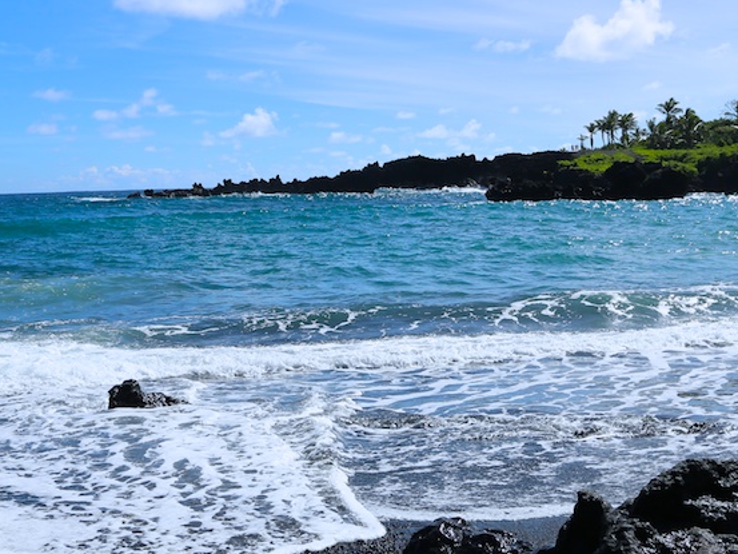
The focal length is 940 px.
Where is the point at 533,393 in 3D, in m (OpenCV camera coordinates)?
(2.00, 1.41, 11.25)

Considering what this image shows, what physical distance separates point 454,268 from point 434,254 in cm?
461

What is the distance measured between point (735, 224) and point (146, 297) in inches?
1194

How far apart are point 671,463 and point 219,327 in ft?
37.0

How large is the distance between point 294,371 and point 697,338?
21.3 ft

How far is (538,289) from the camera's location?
21856mm

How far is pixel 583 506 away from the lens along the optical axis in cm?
542

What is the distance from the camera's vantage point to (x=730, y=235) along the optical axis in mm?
36372

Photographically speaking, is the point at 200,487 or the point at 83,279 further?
the point at 83,279

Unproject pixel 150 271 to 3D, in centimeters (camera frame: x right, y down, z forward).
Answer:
(-618, -12, 2731)

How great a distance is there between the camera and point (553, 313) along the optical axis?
59.9 ft

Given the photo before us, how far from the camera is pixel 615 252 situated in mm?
30359

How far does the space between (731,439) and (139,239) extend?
36.2 meters

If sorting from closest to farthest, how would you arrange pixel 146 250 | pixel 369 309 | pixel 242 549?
pixel 242 549 → pixel 369 309 → pixel 146 250

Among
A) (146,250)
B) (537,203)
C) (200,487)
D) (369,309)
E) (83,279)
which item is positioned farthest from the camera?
(537,203)

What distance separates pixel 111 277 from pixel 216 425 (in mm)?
16958

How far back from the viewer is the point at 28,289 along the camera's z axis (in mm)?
24083

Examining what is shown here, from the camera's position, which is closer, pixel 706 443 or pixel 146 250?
pixel 706 443

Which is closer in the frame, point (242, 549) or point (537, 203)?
point (242, 549)

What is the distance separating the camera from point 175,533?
22.3 feet

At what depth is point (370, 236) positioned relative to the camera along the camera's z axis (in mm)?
40935

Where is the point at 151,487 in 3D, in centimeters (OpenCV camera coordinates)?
(-182, 177, 794)

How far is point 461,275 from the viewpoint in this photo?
982 inches
